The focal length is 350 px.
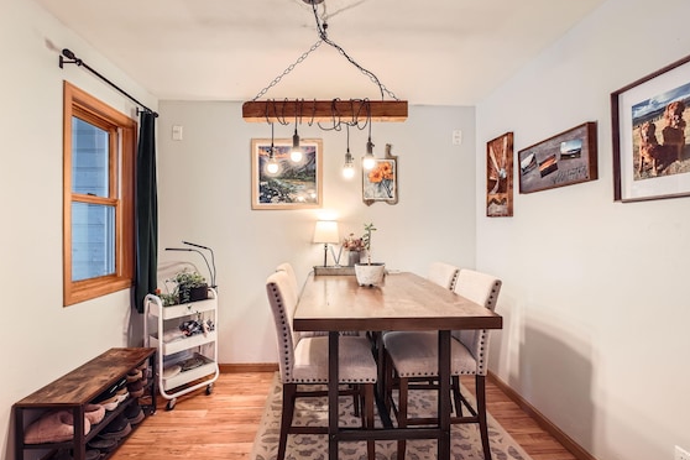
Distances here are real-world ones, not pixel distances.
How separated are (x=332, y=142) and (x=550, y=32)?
6.06 ft

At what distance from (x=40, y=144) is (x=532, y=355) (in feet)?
10.9

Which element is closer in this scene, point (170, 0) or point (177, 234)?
point (170, 0)

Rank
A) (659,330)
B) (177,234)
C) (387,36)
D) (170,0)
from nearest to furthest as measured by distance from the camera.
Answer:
(659,330) < (170,0) < (387,36) < (177,234)

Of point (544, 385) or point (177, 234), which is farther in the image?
point (177, 234)

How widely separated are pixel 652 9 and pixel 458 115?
1840 millimetres

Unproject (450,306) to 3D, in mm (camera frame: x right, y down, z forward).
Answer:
(542, 390, 1813)

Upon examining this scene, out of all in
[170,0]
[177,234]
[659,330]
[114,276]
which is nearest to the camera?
[659,330]

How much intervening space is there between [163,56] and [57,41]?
1.93 feet

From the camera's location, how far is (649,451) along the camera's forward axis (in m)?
1.59

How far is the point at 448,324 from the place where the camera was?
159 cm

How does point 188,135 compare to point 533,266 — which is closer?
point 533,266

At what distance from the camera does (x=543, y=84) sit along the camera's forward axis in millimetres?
2391

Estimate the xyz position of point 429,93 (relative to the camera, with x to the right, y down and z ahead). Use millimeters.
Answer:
(740, -1190, 3107)

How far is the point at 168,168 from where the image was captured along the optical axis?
3.27m

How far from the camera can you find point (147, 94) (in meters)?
3.10

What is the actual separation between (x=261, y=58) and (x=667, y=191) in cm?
240

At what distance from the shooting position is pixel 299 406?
2.60 meters

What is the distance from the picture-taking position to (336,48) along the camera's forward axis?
91.4 inches

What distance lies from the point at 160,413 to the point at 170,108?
2563 millimetres

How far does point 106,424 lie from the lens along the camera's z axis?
2.05 metres

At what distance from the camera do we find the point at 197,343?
110 inches

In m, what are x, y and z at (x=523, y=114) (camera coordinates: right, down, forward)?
(1.33, -0.86, 2.64)
